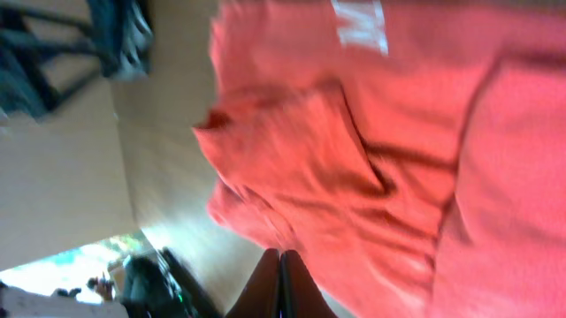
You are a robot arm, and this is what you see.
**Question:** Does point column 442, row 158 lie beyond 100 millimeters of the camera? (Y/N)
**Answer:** Y.

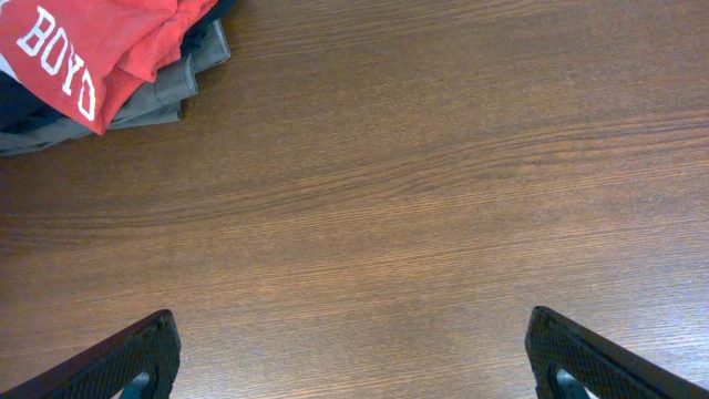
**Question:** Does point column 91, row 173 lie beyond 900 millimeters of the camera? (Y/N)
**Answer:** N.

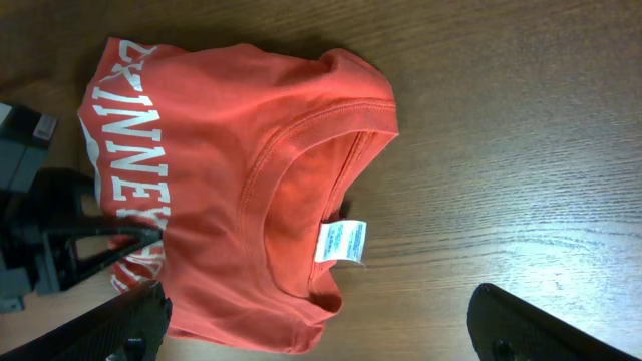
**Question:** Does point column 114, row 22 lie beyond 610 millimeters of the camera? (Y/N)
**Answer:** N.

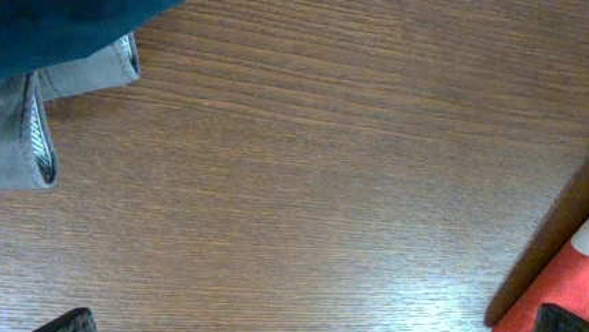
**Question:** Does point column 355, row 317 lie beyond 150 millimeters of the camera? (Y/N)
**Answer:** Y.

